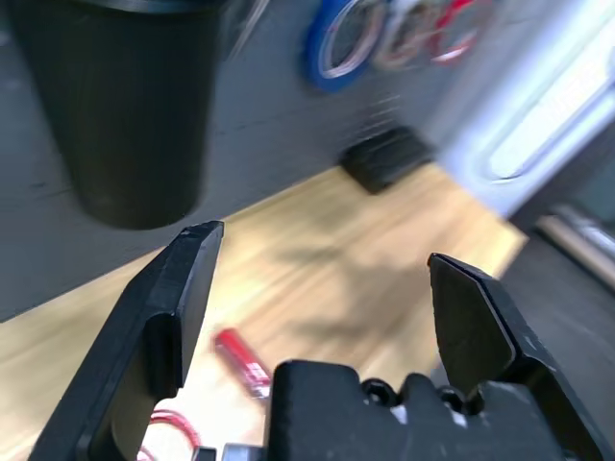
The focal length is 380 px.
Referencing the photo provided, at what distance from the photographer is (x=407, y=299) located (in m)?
0.446

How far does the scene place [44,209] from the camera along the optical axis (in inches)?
9.68

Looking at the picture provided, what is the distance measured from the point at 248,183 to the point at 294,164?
75 millimetres

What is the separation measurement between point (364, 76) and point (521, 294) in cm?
121.4

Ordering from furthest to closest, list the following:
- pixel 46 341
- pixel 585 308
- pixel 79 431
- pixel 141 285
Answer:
pixel 585 308, pixel 46 341, pixel 141 285, pixel 79 431

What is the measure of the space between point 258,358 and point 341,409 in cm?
32.4

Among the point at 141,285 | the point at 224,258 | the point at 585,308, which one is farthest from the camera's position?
the point at 585,308

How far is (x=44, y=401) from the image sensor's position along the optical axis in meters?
0.306

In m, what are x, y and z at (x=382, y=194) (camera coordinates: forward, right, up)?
(0.580, 0.120, 0.060)

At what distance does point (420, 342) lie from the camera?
0.408 metres

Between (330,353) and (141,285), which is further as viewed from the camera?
(330,353)

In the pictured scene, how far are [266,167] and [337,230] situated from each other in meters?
0.137

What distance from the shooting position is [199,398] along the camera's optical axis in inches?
12.98

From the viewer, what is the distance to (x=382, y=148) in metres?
0.610

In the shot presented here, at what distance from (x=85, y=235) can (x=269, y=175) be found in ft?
0.702

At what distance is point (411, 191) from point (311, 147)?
0.694 ft

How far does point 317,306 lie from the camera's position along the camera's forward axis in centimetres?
41.7

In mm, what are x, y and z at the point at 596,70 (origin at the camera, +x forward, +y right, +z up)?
(747, 583, 326)

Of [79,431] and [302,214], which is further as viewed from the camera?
[302,214]

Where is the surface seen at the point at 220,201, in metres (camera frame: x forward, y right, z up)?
(0.410, -0.091, 0.035)

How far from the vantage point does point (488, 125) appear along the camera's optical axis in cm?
91.8

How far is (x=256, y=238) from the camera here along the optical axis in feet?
1.540

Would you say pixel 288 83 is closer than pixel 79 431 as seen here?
No
